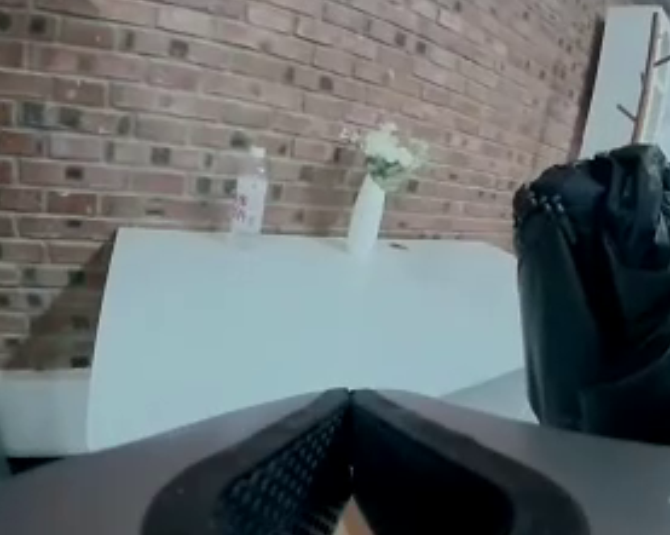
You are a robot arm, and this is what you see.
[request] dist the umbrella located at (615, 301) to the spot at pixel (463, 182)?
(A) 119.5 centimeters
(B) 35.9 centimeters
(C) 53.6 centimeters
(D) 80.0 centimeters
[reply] (A)
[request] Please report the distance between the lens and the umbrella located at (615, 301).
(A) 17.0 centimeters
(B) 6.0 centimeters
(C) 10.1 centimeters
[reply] (C)
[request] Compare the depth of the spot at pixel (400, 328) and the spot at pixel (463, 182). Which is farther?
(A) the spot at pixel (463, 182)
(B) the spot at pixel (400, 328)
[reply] (A)
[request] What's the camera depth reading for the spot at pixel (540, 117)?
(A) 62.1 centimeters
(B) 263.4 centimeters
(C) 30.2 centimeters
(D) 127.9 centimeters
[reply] (D)
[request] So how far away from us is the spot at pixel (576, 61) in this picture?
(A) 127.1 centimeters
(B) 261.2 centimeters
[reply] (A)
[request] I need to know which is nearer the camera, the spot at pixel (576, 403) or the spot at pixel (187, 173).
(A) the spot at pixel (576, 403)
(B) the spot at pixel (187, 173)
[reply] (A)
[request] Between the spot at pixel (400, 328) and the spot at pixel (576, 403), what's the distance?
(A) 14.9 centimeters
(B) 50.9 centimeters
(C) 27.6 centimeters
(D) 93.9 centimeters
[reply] (B)
